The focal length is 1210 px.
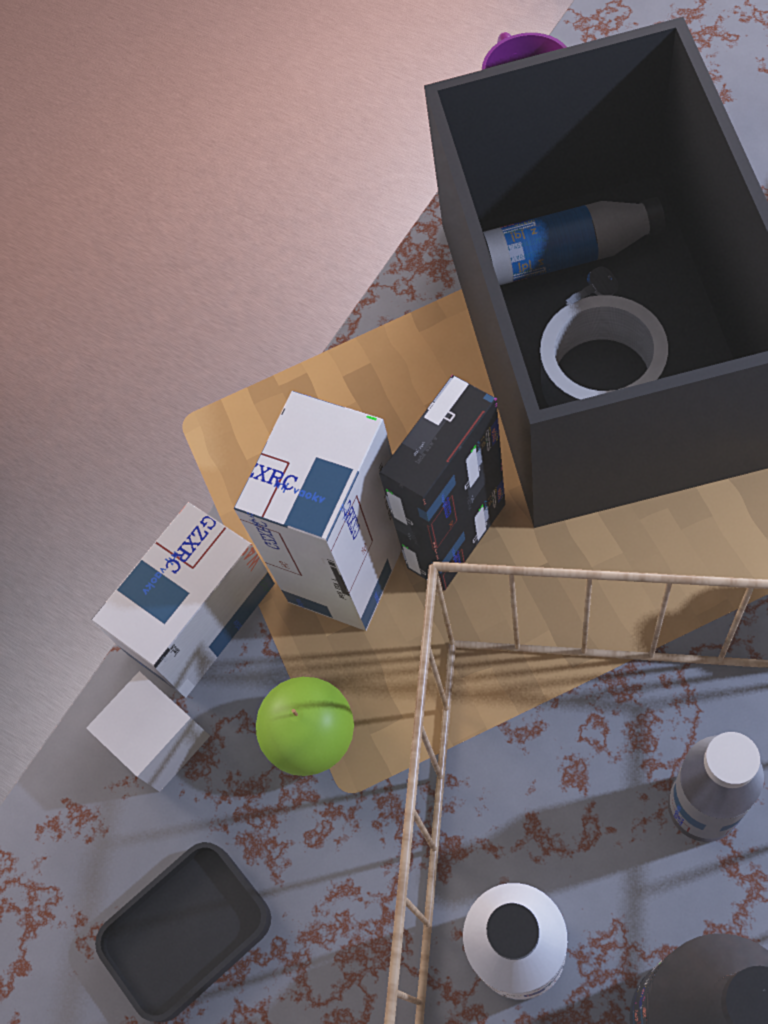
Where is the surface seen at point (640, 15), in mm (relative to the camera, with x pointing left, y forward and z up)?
(-240, 1131, 465)

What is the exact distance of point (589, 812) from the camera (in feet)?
2.759

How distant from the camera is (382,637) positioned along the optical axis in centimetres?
91.2

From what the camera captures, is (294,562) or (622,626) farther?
(622,626)

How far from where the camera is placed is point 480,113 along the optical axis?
93.5 centimetres

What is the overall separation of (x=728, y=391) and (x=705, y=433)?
2.18 inches

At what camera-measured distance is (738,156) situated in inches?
33.23

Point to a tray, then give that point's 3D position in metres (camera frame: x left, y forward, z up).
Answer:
(182, 932), at (0.140, 0.840, -0.292)

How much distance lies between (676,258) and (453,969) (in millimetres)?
592

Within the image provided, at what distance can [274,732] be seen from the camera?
831mm

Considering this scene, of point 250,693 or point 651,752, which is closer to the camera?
point 651,752

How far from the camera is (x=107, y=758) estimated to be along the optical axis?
2.956 feet

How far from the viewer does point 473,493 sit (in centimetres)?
85.5

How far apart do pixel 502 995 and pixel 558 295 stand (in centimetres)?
54.9

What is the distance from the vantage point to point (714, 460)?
893mm

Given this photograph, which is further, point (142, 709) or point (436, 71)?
point (436, 71)

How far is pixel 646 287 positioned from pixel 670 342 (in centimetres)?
5.7

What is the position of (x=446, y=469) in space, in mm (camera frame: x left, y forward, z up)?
(-40, 777, 27)
